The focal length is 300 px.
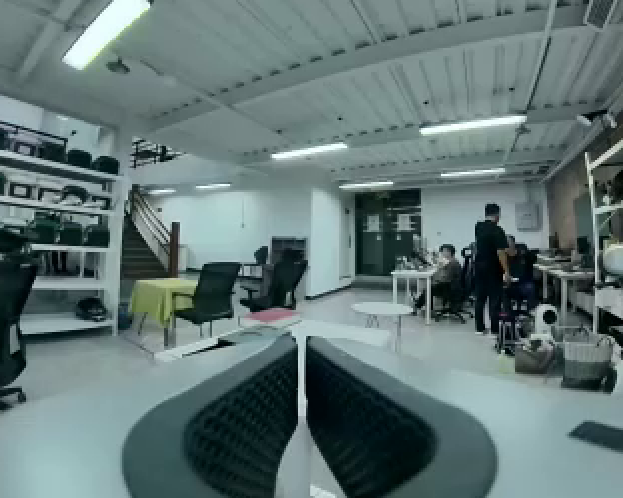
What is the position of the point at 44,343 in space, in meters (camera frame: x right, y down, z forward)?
(-2.739, 1.111, 2.539)

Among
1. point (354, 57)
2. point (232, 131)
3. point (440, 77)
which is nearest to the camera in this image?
point (354, 57)

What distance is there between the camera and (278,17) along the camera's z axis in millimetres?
1904

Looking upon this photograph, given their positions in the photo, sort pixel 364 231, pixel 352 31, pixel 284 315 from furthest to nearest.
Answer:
pixel 364 231, pixel 352 31, pixel 284 315

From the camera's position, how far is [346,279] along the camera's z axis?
617.5 cm

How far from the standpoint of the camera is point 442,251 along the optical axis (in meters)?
4.790

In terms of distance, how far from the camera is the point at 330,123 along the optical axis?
4104mm

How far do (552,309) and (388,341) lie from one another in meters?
3.371

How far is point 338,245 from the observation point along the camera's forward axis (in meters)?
6.052

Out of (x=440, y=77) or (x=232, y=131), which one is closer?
(x=440, y=77)

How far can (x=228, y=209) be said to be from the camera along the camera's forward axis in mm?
5669

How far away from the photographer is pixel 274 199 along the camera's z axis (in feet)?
18.452

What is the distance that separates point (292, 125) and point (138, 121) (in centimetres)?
227.1

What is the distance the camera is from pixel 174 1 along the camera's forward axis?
1.634m

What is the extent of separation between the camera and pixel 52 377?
1.983 m

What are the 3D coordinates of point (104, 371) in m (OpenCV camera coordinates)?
(-1.783, 1.144, 2.328)

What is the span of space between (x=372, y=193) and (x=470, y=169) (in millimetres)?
1956

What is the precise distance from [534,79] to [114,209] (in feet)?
16.593

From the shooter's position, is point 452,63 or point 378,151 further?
point 378,151

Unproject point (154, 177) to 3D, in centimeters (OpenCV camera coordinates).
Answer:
(-292.9, -126.6, 509.6)

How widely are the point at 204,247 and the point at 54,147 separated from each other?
11.089 feet

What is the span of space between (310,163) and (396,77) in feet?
9.967

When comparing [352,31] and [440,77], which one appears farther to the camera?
[440,77]
